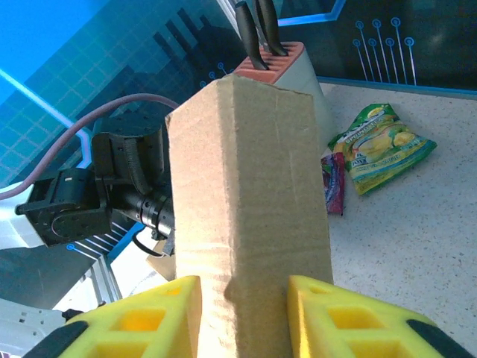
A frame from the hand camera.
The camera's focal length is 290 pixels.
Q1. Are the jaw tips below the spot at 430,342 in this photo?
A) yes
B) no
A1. B) no

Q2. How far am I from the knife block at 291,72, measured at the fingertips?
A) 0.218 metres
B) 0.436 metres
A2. B) 0.436 metres

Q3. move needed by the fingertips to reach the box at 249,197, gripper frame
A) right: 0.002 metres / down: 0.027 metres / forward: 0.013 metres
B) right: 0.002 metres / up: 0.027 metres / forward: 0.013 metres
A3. B) right: 0.002 metres / up: 0.027 metres / forward: 0.013 metres

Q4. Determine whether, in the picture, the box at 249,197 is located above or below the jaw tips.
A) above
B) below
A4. A) above

